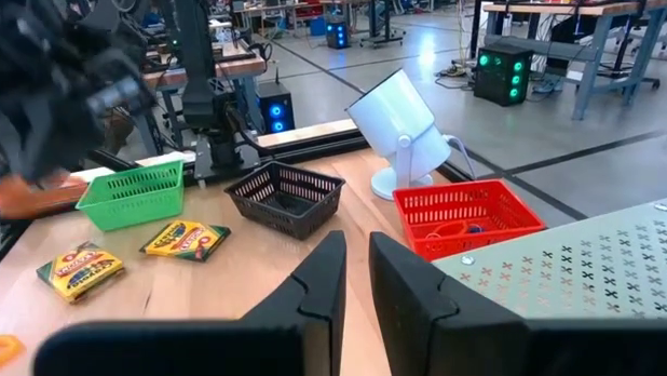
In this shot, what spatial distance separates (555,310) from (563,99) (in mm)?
3867

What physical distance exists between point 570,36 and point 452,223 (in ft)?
10.928

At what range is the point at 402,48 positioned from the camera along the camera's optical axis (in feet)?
18.308

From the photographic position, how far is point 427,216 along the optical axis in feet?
1.613

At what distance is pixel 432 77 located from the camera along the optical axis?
439.9cm

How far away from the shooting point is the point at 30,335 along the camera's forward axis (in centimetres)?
38.8

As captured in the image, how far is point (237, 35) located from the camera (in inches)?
88.04

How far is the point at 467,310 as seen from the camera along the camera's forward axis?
62 millimetres

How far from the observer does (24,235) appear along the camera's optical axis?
0.569m

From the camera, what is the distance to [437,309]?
2.44 inches

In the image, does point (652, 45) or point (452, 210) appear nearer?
point (452, 210)

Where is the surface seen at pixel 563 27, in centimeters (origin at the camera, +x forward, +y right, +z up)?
(296.3, 194.6, 135.4)

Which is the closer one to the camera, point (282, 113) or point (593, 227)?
point (593, 227)

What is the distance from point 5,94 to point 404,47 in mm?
5932

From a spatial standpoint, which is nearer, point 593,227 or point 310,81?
point 593,227

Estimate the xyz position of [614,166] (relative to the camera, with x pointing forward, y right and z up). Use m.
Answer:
(2.243, 1.791, 0.134)

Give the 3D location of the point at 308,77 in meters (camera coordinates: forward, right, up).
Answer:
(4.689, -0.343, 1.484)

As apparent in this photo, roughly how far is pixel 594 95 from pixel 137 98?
4.057 metres

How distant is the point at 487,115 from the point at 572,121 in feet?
2.159

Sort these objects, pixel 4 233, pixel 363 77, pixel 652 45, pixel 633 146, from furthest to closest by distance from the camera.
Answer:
pixel 363 77 > pixel 652 45 > pixel 633 146 > pixel 4 233

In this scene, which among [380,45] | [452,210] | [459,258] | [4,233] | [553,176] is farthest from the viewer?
[380,45]

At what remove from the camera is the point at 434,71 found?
456.6cm

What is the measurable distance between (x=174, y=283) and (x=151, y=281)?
0.034 metres
